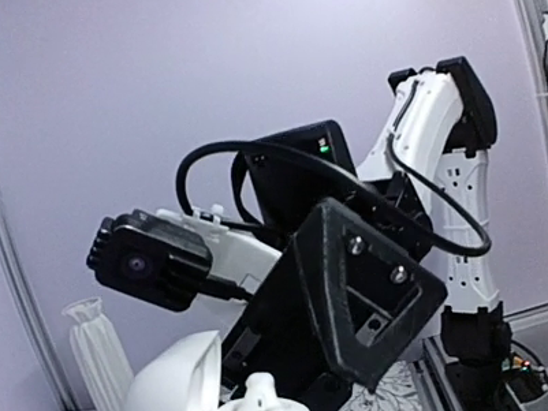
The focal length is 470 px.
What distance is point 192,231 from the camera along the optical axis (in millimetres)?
215

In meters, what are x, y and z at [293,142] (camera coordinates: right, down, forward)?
(0.011, -0.037, 0.272)

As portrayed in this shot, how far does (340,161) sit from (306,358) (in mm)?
129

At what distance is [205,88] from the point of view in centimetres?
74.8

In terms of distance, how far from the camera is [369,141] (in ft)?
2.424

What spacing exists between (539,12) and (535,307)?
1.722 ft

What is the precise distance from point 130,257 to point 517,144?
71.5cm

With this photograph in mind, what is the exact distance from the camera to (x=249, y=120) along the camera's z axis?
0.751m

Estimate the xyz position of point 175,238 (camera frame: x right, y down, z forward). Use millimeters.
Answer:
(-44, 14, 204)

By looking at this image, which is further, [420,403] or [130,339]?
[130,339]

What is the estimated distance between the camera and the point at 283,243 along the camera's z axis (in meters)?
0.271

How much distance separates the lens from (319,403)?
0.697ft

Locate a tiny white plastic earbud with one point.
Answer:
[260,404]

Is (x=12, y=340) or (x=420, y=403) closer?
(x=420, y=403)

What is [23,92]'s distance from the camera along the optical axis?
0.777 meters

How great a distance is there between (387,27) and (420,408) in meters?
0.584

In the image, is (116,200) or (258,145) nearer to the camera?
(258,145)

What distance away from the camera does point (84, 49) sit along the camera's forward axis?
0.754 m
